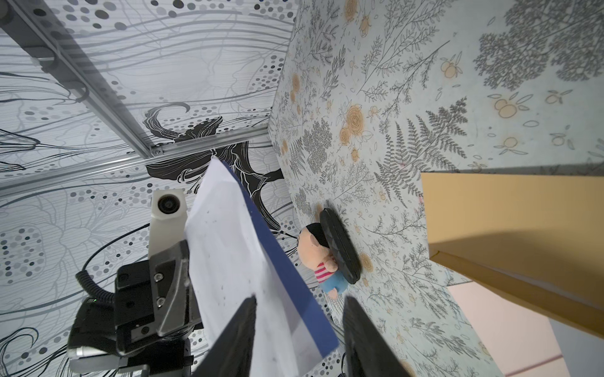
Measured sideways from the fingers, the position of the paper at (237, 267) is four centimetres left.
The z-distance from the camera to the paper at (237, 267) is twelve centimetres.
